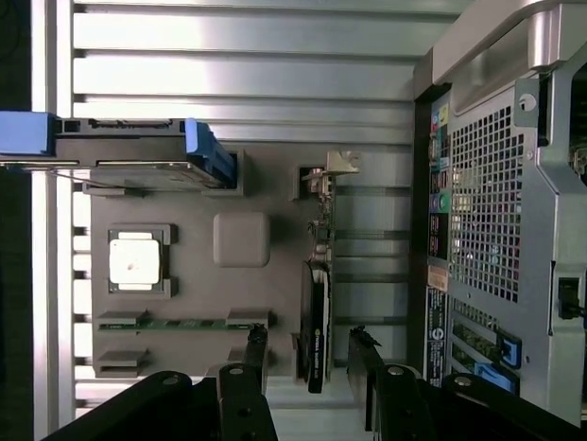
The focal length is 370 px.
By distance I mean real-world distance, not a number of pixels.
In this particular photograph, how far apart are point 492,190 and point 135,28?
1.066 feet

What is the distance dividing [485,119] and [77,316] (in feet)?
1.22

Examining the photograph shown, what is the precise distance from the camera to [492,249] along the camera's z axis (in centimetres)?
22.7

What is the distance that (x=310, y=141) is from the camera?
0.34m

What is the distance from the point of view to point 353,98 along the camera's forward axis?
33.9 centimetres

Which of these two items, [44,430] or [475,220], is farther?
[44,430]

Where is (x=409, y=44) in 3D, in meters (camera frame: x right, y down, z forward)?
(0.106, -0.160, 0.339)

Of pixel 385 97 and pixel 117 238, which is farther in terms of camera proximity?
pixel 385 97

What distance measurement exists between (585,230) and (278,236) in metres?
0.22

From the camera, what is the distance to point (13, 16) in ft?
3.82

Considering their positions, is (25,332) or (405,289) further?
(25,332)

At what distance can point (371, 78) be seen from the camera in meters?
0.34

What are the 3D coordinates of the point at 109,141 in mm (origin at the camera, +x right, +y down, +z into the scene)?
(-90, -39, 181)

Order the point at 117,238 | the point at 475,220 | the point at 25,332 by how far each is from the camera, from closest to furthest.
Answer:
the point at 475,220, the point at 117,238, the point at 25,332

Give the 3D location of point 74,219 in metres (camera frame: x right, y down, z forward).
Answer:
(-0.199, -0.001, 0.335)

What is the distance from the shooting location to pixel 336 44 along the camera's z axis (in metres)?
0.34

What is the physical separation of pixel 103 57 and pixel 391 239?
1.019ft

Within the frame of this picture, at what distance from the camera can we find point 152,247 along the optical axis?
1.037 ft

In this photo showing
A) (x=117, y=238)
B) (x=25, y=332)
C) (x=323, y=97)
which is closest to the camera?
(x=117, y=238)

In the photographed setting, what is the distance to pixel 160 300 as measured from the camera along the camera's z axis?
33.1cm

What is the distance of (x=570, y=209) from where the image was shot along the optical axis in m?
0.17

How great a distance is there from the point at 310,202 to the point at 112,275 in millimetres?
183

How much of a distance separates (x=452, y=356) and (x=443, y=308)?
0.04 m
